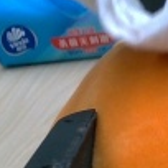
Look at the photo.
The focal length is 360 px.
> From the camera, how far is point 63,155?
0.075 metres
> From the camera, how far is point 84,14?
0.327 metres
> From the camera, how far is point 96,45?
0.340 metres
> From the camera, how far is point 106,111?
0.095 metres
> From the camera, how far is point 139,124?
0.085 metres
